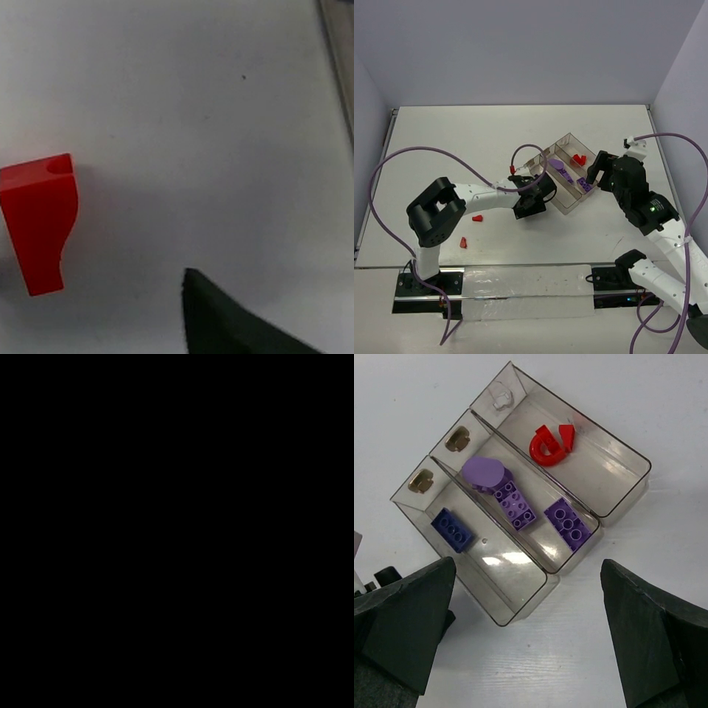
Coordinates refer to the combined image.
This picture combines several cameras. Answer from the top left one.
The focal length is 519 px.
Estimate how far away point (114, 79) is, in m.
0.13
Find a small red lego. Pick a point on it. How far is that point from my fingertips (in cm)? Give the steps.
Where the fingertips would meet: pixel (84, 276), depth: about 14.9 cm
Small red lego: pixel (39, 222), depth: about 12.8 cm
Ahead = object depth - fingertip depth = 12.8 - 14.9 = -2.1 cm
Right of the fingertips: about -1.0 cm
Down from the fingertips: about -1.6 cm
Total distance = sqrt(ahead^2 + right^2 + down^2) = sqrt((-2.1)^2 + (-1.0)^2 + (-1.6)^2) = 2.8 cm
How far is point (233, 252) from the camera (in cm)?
15.3
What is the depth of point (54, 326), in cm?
15.8
